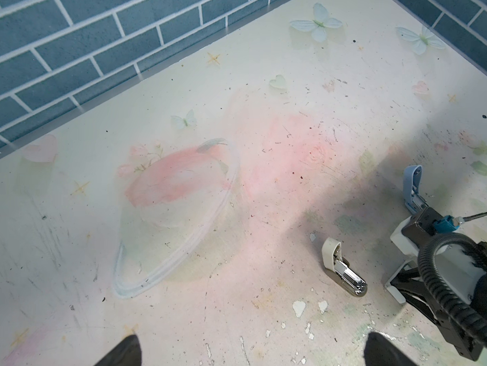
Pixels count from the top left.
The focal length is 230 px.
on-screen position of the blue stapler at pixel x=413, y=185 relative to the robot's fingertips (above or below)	Above.
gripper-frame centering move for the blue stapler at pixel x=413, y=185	Right: 25.5 centimetres, down: 4.0 centimetres.
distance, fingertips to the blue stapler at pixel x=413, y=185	37.3 centimetres.
